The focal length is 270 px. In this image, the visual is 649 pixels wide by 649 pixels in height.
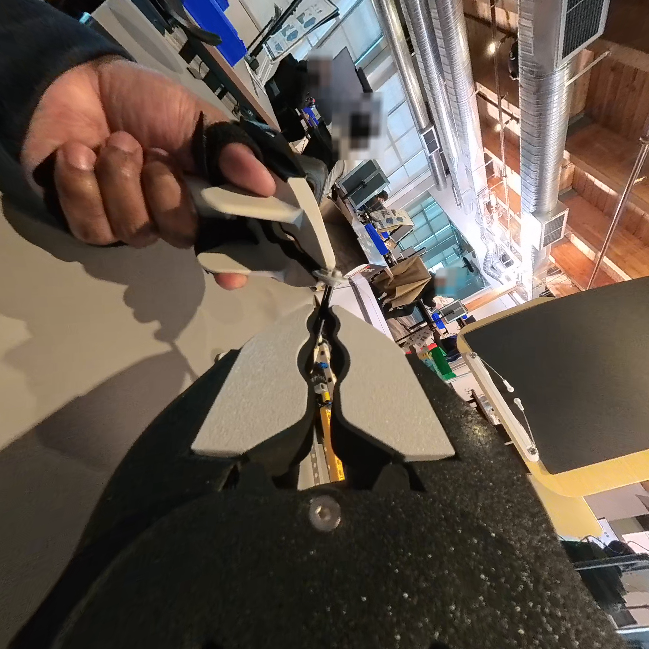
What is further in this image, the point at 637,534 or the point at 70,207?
the point at 637,534

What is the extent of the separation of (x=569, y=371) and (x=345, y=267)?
1.537 ft

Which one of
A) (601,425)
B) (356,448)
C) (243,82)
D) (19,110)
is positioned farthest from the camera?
(243,82)

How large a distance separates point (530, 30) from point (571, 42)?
32.5cm

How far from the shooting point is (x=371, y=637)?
0.04m

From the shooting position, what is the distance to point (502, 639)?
0.04 meters

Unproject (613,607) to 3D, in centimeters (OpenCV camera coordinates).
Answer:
(238.3, 233.5, 224.9)

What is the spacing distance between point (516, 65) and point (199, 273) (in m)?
4.12

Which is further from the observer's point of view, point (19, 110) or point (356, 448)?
point (19, 110)

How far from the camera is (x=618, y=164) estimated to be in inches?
116.01

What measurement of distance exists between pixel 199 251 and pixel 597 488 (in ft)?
2.13

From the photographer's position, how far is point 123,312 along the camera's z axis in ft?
0.56

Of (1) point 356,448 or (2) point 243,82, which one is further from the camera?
(2) point 243,82

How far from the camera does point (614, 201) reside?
3577 millimetres

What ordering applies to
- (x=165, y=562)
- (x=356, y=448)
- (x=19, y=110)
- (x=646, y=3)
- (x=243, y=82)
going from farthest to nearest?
(x=646, y=3)
(x=243, y=82)
(x=19, y=110)
(x=356, y=448)
(x=165, y=562)

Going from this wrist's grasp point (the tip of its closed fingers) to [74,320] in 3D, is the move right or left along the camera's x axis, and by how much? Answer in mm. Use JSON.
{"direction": "left", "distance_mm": 135}

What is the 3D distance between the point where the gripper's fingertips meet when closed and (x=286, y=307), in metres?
0.22

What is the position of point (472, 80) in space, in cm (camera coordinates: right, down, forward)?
(229.2, -378.4, 421.9)

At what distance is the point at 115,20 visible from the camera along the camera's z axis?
1.206ft

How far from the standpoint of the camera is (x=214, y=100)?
563 mm

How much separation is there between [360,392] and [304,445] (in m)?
0.02

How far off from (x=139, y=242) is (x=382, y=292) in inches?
169.84

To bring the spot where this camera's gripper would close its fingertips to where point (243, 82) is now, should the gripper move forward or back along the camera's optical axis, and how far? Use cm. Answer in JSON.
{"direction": "forward", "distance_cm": 128.2}

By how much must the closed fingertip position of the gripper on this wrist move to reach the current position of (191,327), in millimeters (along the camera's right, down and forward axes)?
(-103, 11, 66)

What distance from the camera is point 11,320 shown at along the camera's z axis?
0.415 ft

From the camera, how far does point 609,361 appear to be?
1.654ft

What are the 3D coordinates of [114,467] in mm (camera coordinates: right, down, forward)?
(-100, 68, 130)
